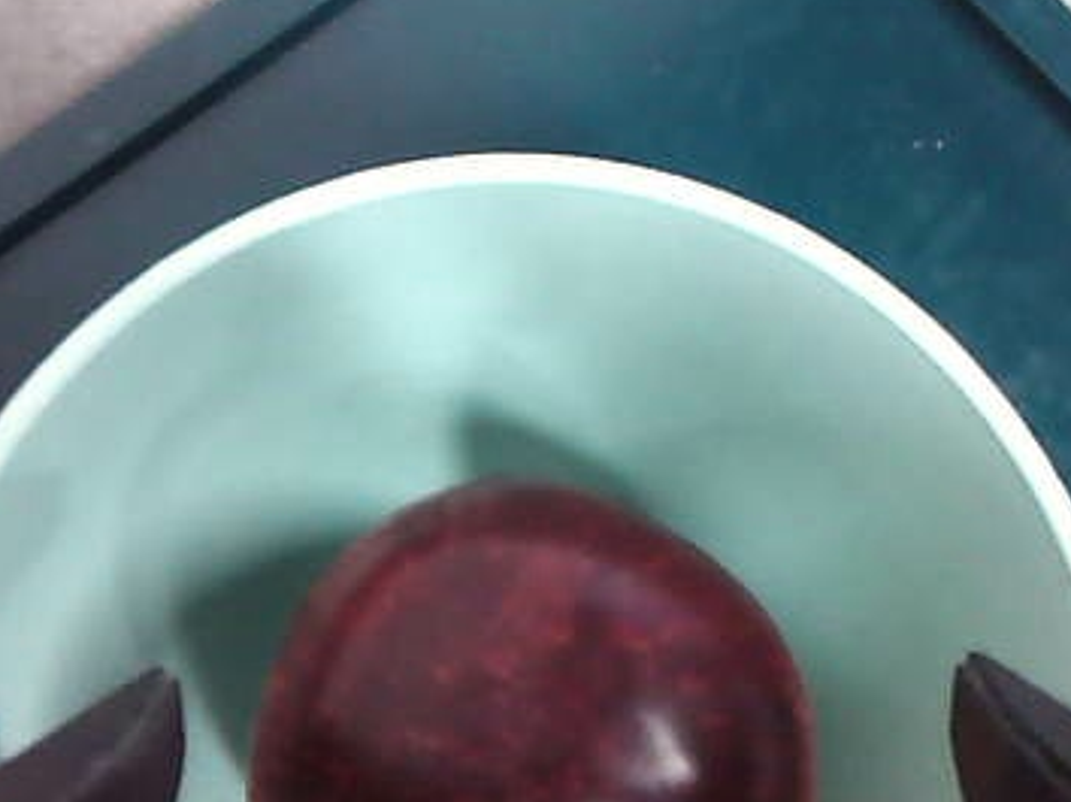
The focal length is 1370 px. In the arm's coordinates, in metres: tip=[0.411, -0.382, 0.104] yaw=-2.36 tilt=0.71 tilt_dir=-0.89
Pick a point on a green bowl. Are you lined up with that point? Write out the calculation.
Green bowl: pixel (406, 331)
Spot straight below the gripper: (576, 711)
Error right in the image ≈ -0.019 m
Error up in the image ≈ 0.047 m
Image right, in the arm's axes = (cos(yaw), sin(yaw)) = (cos(-2.36), sin(-2.36)) = (-0.710, -0.704)
Image up, in the arm's axes = (-sin(yaw), cos(yaw)) = (0.704, -0.710)
Move = error right × image right + error up × image up = -0.019 × (-0.710, -0.704) + 0.047 × (0.704, -0.710) = (0.047, -0.020) m
Goal = tip + move = (0.411, -0.382) + (0.047, -0.020) = (0.458, -0.402) m
Length of the move = √(0.047² + (-0.020)²) = 0.051 m
Lined up (within 0.02 m)? 0.051 ≥ 0.02, so no
